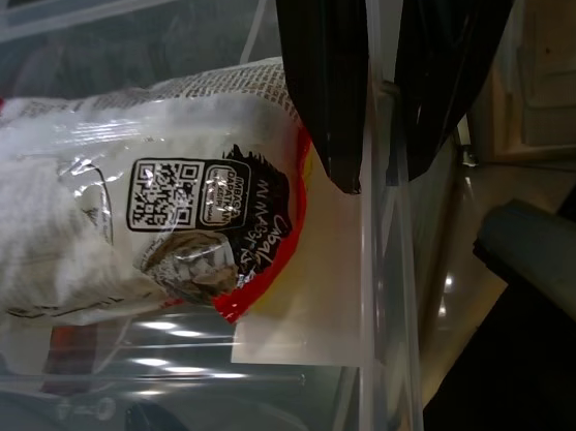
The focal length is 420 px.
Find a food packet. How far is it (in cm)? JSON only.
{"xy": [148, 199], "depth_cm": 8.9}
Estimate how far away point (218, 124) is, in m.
0.091
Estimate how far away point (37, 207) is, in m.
0.103
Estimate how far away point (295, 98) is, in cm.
7.3
